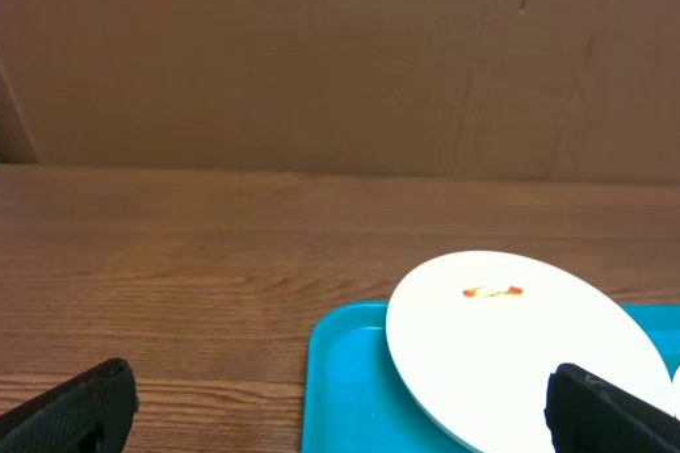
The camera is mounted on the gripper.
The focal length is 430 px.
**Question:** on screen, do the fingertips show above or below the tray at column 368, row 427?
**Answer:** above

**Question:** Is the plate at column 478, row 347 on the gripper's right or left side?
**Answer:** right

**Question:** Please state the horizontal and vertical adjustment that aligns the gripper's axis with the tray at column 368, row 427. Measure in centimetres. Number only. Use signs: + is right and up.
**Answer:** [1.7, -15.6]

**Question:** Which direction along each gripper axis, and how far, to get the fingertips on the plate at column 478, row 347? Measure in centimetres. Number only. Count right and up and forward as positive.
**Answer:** [10.3, -14.7, 17.8]

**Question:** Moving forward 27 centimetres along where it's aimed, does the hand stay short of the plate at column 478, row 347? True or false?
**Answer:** false

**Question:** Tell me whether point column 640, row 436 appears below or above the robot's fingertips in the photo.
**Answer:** below

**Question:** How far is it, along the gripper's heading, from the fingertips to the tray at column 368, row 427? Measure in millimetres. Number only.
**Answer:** 114

